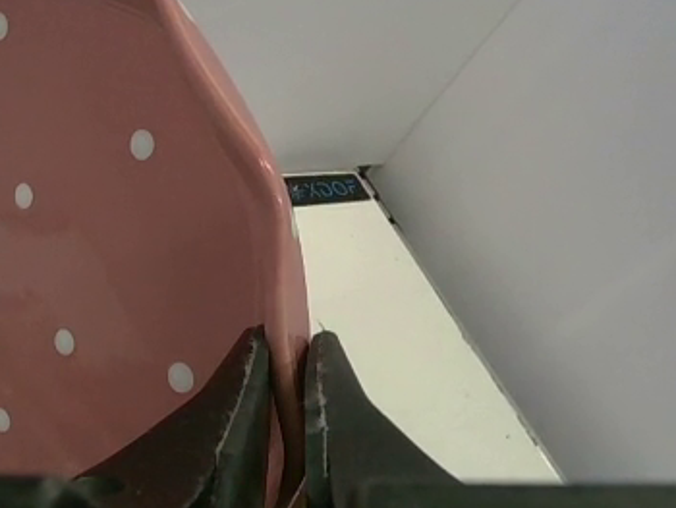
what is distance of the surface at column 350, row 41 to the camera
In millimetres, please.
586
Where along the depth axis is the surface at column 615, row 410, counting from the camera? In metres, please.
0.643
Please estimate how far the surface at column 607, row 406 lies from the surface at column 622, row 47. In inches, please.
11.7
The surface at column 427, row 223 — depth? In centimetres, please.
75.3
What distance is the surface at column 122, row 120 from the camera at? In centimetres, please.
15.6
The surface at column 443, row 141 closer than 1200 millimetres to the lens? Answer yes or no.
yes
